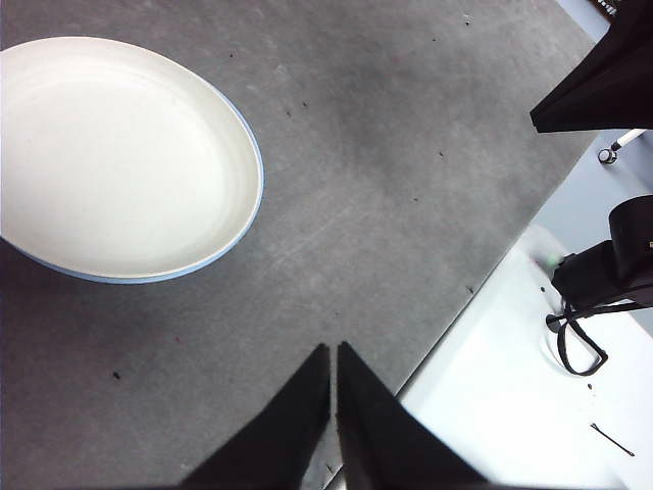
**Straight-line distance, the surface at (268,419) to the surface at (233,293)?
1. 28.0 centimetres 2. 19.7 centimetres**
1. 28.0 centimetres

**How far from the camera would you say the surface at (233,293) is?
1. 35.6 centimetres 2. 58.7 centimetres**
1. 35.6 centimetres

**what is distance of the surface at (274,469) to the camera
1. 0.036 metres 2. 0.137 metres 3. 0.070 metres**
3. 0.070 metres

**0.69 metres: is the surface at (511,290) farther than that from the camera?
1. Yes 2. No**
2. No

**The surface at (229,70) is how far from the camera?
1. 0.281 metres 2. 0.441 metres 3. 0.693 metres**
2. 0.441 metres

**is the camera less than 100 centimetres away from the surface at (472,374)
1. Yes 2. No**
1. Yes

